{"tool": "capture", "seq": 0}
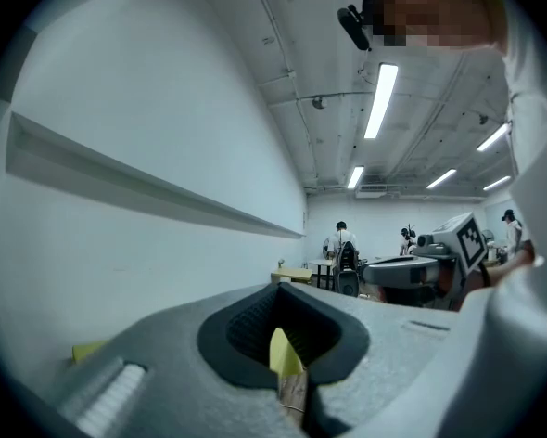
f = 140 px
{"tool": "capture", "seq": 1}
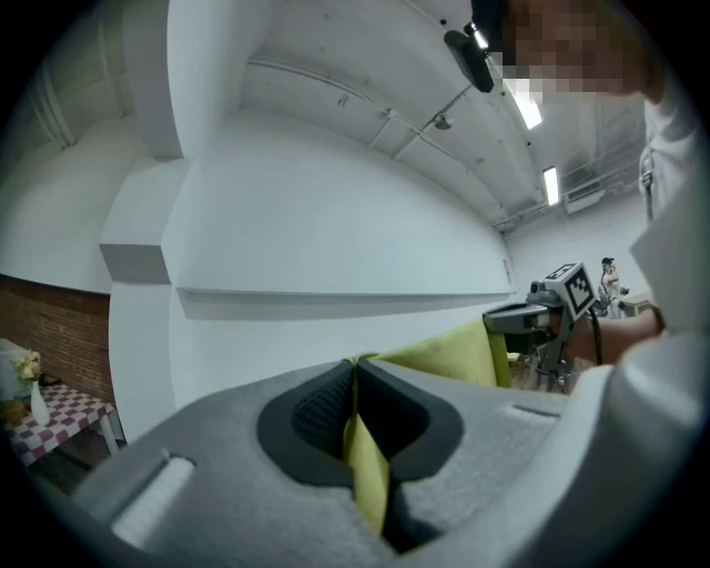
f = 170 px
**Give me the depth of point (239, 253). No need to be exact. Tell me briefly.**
The camera is 74 cm from point (239, 253).

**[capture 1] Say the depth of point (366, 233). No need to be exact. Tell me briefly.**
I'd estimate 116 cm.

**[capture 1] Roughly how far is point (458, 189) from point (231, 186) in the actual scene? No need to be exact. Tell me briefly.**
I get 275 cm.

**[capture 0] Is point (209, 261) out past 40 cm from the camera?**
yes

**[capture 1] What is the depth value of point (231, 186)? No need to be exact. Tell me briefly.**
Somewhere near 78 cm.

